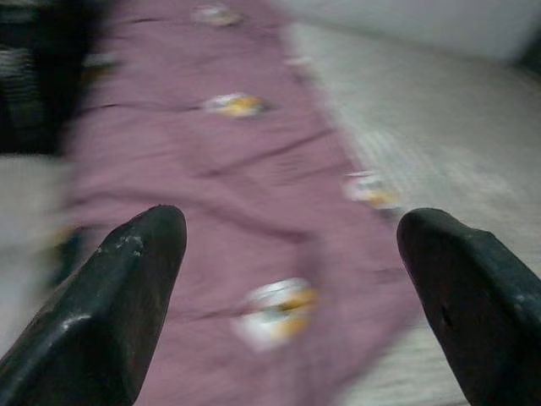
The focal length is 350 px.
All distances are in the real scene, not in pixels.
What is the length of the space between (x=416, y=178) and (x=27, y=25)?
103.6cm

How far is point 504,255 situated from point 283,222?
0.450 meters

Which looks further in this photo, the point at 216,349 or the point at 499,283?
the point at 216,349

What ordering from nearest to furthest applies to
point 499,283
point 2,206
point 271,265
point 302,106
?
point 499,283, point 271,265, point 302,106, point 2,206

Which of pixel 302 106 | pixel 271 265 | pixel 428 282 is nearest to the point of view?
pixel 428 282

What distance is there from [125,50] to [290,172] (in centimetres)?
52.6

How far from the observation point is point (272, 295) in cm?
41.2

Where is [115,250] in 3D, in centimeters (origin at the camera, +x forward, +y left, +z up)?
(6.9, 3.2, -1.0)

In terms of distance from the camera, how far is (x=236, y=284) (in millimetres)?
421

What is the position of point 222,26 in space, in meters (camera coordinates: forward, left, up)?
(1.017, 0.152, 0.523)

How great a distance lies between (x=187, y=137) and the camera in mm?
614

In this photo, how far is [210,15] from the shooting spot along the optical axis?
3.402 ft

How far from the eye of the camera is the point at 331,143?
2.312 feet

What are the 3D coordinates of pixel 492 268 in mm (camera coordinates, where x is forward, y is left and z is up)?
(65, -41, -12)

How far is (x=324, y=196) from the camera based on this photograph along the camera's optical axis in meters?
0.591

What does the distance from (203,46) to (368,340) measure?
81.9 cm

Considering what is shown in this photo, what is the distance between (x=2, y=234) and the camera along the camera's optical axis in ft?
2.812

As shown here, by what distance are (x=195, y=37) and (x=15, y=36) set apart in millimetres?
456

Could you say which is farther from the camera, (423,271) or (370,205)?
(370,205)

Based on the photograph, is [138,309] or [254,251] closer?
[138,309]

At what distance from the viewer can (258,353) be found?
359 millimetres

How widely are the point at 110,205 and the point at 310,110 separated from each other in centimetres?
49.4

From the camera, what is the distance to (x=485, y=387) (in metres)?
0.066
